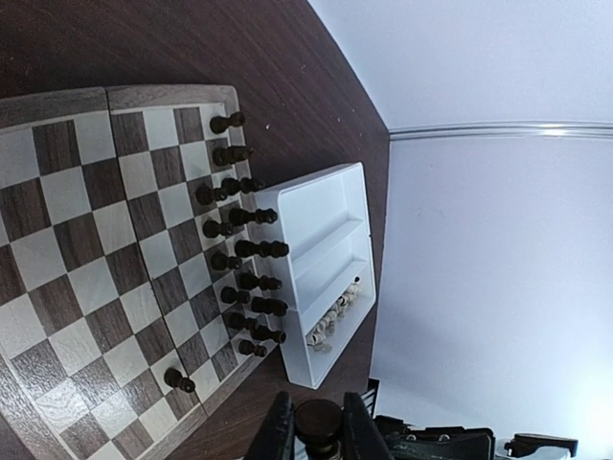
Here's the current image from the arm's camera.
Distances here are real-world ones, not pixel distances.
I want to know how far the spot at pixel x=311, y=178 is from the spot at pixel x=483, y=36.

Around 47.8 centimetres

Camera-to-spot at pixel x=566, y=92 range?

Around 57.0 centimetres

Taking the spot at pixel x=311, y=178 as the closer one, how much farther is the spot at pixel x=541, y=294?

Around 24.0 centimetres

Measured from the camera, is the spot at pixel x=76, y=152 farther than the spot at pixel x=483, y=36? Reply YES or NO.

NO

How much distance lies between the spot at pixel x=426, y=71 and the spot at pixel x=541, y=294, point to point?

Around 60.0 centimetres

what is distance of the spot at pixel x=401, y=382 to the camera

Around 77.0 centimetres

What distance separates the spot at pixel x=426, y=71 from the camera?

Around 63.5 centimetres

